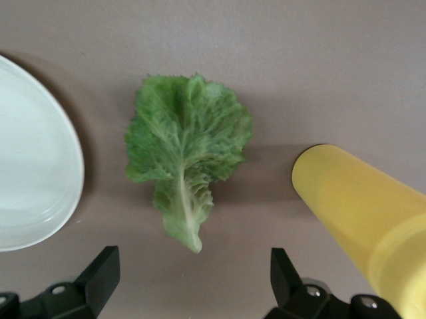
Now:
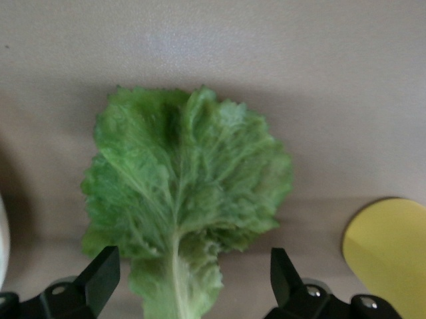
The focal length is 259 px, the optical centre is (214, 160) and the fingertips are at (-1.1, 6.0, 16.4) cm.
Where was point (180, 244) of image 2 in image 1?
[185, 172]
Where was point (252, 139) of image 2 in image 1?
[227, 105]
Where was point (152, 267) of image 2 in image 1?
[168, 188]
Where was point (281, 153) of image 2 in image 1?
[246, 114]
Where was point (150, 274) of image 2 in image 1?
[166, 193]
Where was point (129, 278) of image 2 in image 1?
[153, 197]
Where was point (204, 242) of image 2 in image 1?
[200, 173]
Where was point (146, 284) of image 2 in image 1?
[164, 200]
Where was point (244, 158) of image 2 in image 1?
[223, 117]
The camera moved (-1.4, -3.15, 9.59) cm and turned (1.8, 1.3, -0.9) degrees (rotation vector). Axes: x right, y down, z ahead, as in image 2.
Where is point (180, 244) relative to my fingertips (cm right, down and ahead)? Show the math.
Match in image 1: (185, 172)
Lens distortion: small
Corrected for the turn = (185, 172) rotated by (-1.8, -1.3, 0.9) degrees = (179, 180)
Parallax in y = 180 − 244 = -64 px
Pixels from centre = 180 − 160 = 20 px
Depth = (focal length × move down − pixels from centre × move ahead) / parallax = (259 × (-3.15) − 20 × 9.59) / (-64) = (-815.85 − 191.8) / (-64) = -1007.65 / (-64) = 15.7 cm
Right of the camera = (x − centre x) × depth / focal length = (180 − 214) × 15.7 / 259 = -2.1 cm
Down from the camera = (y − centre y) × depth / focal length = (244 − 160) × 15.7 / 259 = 5.1 cm
From the fingertips = (right, down, depth) − fingertips = (-2.1, 5.1, 15.7) − (-1.1, 6.0, 16.4) = (-1.0, -0.9, -0.7) cm
If I closed now, would that point be between the fingertips? yes
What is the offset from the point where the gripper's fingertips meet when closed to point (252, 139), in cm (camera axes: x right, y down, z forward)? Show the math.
Match in image 1: (227, 105)
Lens distortion: small
Corrected for the turn = (227, 105) rotated by (-1.8, -1.3, 0.9) degrees = (222, 114)
Parallax in x = 222 − 252 = -30 px
Pixels from centre = 222 − 214 = 8 px
Depth = (focal length × move right − pixels from centre × move ahead) / parallax = (259 × (-1.4) − 8 × 9.59) / (-30) = (-362.6 − 76.72) / (-30) = -439.32 / (-30) = 14.6 cm
Right of the camera = (x − centre x) × depth / focal length = (252 − 214) × 14.6 / 259 = 2.1 cm
Down from the camera = (y − centre y) × depth / focal length = (139 − 160) × 14.6 / 259 = -1.2 cm
From the fingertips = (right, down, depth) − fingertips = (2.1, -1.2, 14.6) − (-1.1, 6.0, 16.4) = (3.2, -7.2, -1.8) cm
If I closed now, would that point be between the fingertips? no
